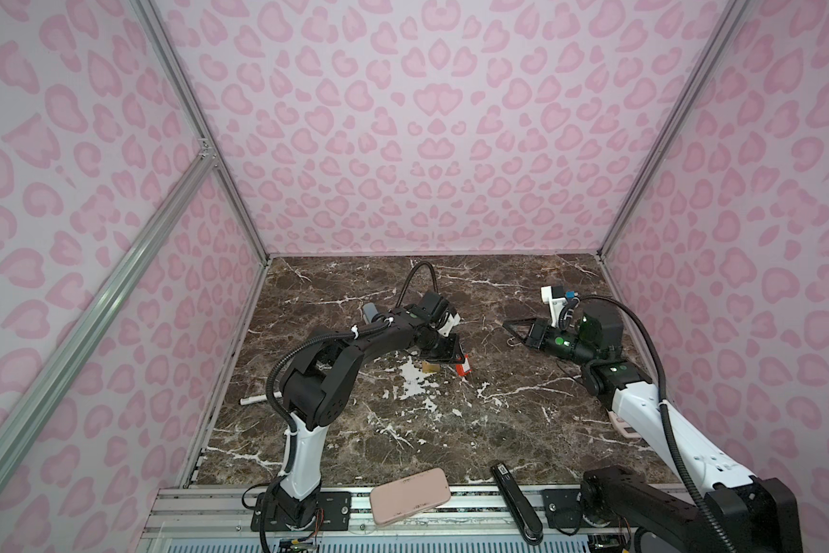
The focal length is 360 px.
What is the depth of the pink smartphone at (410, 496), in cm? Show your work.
Edge pixels: (369, 509), (450, 482)
True size ~ 17.6 cm
Apparent size = sqrt((450 - 369)**2 + (509 - 482)**2) = 85 px
Depth = focal length * true size / apparent size = 360 * 17.6 / 85 = 74.5 cm
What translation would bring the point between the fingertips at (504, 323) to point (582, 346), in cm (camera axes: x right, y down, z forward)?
11.7, 3.1, -11.8
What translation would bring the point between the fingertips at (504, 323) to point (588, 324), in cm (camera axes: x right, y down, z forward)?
11.1, -1.5, -15.3
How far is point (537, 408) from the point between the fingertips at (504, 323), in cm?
27.0
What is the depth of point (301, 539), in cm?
71.7
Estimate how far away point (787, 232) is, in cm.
67.1
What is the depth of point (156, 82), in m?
0.775
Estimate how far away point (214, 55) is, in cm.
80.6
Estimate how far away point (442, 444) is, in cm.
83.6
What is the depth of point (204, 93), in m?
0.860
